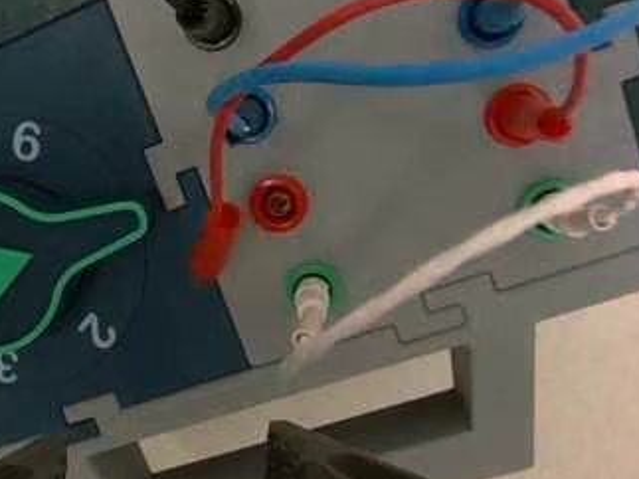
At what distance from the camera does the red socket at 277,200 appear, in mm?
Approximately 208 mm.
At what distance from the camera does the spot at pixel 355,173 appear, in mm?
Approximately 209 mm.
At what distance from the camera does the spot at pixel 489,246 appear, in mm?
Approximately 213 mm.
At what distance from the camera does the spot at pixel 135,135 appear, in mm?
Approximately 206 mm.
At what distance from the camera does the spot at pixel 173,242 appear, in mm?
Approximately 212 mm.
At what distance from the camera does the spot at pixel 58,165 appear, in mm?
Approximately 207 mm.
